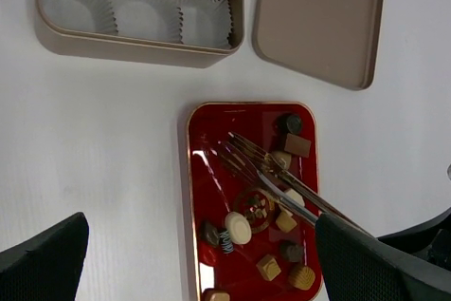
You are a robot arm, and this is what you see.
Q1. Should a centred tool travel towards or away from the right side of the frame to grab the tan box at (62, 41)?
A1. Away from.

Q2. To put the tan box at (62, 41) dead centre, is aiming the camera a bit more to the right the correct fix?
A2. No.

